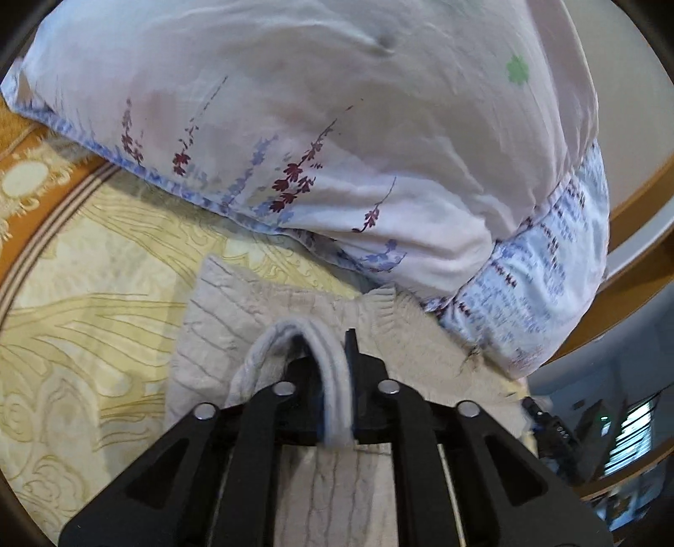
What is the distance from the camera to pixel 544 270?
252mm

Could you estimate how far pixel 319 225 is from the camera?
160 mm

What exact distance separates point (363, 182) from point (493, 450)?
0.14 metres

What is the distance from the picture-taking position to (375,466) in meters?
0.13

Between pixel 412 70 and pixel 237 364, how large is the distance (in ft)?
0.52

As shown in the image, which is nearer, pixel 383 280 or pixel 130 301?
pixel 130 301

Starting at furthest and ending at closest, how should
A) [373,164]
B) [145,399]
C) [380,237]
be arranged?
[380,237] > [373,164] > [145,399]

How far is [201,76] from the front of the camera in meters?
0.08

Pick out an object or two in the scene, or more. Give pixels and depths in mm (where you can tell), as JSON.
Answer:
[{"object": "beige knitted sweater", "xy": [236, 312], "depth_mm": 112}, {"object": "pale yellow patterned bedspread", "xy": [84, 337]}]

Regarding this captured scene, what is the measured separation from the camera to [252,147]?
0.11 meters

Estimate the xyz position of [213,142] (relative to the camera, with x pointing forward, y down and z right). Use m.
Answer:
(0.105, -0.065, -0.060)

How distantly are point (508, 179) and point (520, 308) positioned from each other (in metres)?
0.18

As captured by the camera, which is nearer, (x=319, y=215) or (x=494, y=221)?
(x=319, y=215)

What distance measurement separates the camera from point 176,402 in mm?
83

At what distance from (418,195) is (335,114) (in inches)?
3.25

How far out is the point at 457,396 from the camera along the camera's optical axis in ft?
0.79

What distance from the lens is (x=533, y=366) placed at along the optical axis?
36.2cm

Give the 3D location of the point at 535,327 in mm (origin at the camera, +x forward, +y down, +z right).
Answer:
(285, 76, 287)
